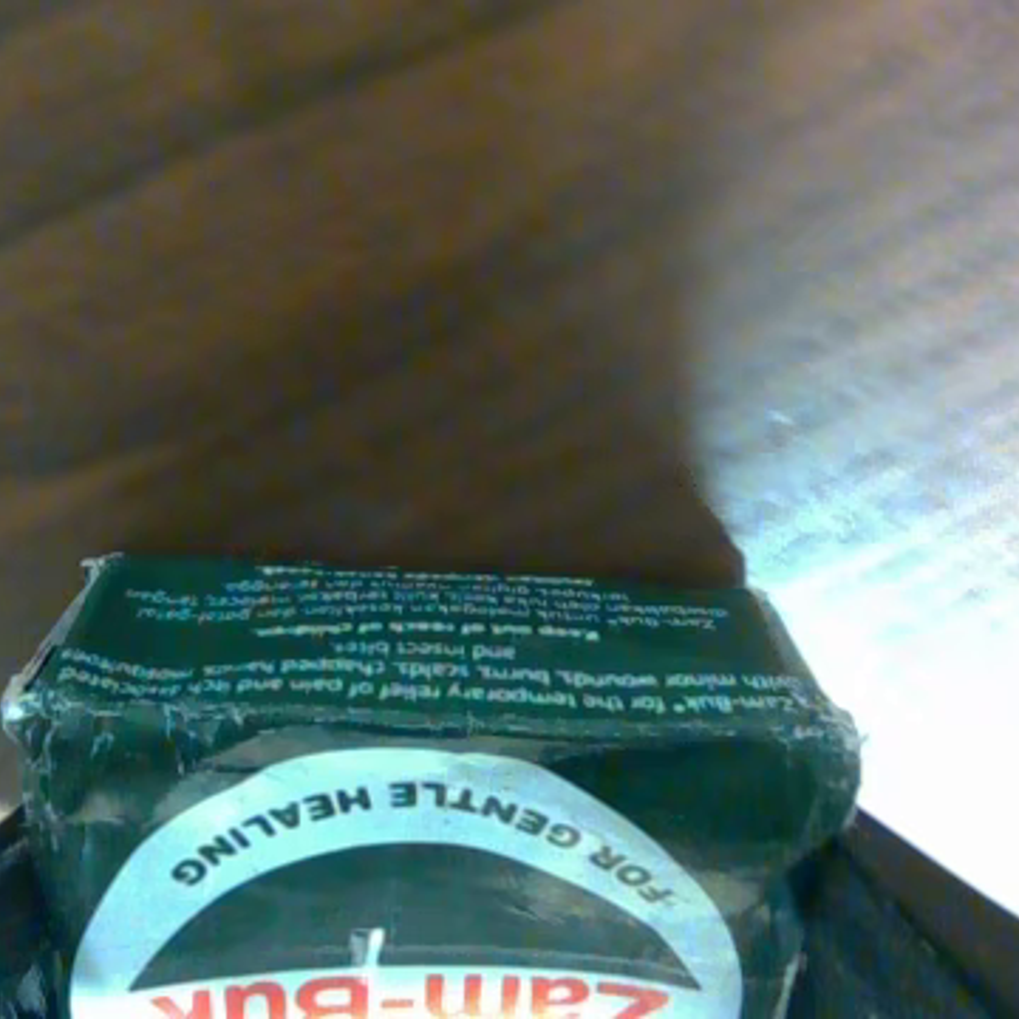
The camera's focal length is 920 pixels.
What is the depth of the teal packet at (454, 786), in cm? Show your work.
Real span ≈ 6.0 cm
Endpoints: (26, 786), (856, 786)
Span in the image = 856 - 26 = 830 px
Depth = focal length × real span / span in the image = 920 × 6.0 / 830 = 6.7 cm
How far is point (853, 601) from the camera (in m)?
0.089
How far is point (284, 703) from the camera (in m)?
0.066
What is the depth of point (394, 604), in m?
0.079
